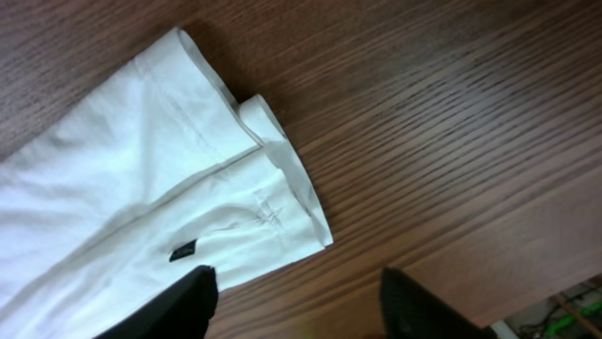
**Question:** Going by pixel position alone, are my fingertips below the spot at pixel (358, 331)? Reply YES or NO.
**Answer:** NO.

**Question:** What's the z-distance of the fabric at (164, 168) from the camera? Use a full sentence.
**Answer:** The fabric at (164, 168) sits 0.180 metres from the camera.

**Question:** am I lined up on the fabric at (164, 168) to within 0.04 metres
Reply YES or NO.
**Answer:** NO.

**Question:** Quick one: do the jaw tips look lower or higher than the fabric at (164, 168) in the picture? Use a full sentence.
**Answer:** In the picture, the jaw tips appear lower than the fabric at (164, 168).

